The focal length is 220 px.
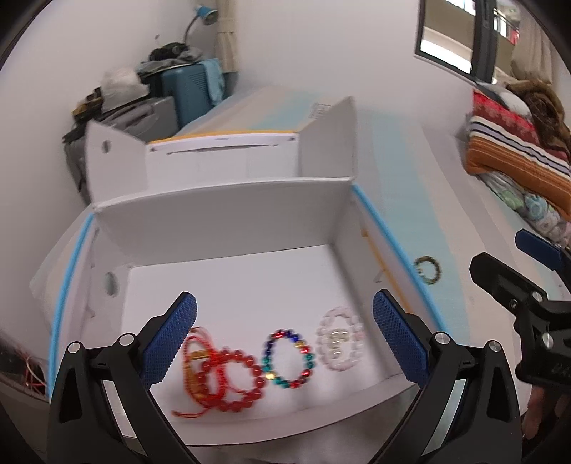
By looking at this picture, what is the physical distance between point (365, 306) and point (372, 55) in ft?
3.92

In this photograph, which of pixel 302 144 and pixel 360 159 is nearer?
pixel 302 144

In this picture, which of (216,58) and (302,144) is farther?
(216,58)

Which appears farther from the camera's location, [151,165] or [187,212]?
[151,165]

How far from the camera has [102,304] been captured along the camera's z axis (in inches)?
7.28

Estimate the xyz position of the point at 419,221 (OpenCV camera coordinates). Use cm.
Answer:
(29.5, -2.9, 41.3)

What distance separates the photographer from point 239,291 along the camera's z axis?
0.28 meters

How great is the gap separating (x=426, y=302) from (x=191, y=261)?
298 mm

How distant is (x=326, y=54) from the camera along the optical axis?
0.84m

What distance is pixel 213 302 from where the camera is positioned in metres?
0.26

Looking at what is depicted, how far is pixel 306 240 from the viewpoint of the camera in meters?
0.33

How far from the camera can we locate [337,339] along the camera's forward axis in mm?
239

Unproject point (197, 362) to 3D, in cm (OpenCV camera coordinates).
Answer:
(-9.7, 14.3, 20.2)

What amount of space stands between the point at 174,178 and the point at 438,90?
131.6 cm

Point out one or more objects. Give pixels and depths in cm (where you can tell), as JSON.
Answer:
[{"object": "open white cardboard box", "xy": [221, 203], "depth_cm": 24.6}, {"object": "red bead bracelet", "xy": [237, 379]}, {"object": "pale pink bead bracelet", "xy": [340, 344]}]

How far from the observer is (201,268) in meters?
0.29

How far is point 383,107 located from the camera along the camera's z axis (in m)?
0.96

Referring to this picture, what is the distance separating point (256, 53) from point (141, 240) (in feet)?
3.93
